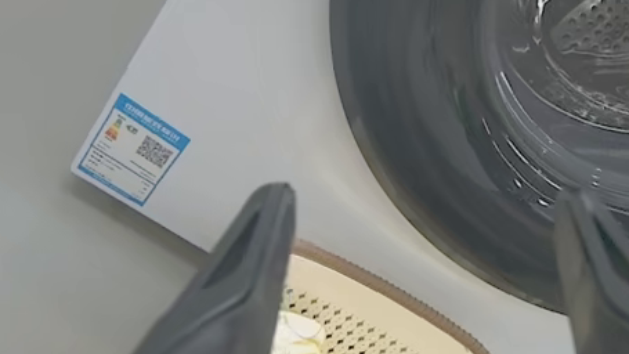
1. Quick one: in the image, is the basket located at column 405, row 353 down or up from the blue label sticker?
down
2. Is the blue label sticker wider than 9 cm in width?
no
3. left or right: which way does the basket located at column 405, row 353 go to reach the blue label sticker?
left
